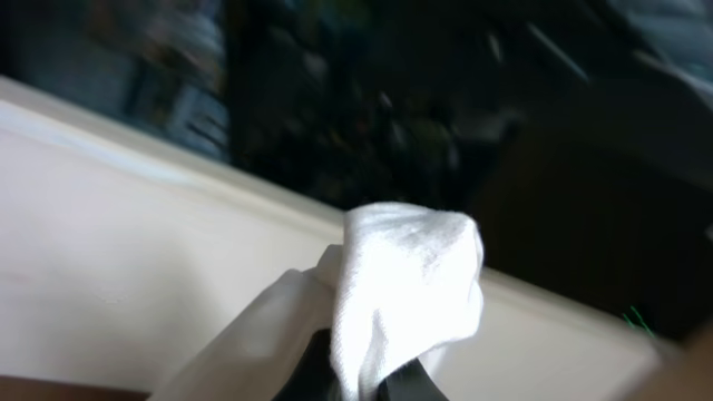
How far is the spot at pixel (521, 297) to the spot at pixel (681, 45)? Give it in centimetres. 49.4 cm
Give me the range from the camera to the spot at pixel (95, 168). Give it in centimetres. 39.0 cm
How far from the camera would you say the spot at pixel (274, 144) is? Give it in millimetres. 495 mm
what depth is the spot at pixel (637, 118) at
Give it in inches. 24.6 in
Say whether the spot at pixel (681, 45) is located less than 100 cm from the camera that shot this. yes
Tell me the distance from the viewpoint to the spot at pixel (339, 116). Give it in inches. 19.8 in
